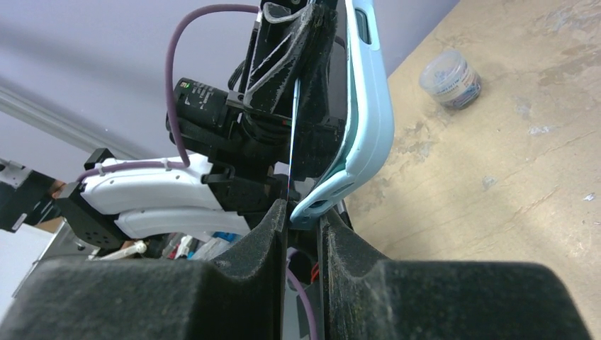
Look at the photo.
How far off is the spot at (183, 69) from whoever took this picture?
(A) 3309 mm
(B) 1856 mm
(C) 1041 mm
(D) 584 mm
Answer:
D
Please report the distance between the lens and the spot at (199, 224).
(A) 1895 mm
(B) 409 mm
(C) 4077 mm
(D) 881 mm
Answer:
B
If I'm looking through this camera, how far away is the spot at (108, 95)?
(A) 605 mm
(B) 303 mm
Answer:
A
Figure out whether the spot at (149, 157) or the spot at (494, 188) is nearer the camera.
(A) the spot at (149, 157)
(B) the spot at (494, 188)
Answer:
B
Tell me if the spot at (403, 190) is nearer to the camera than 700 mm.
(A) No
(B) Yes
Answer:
B
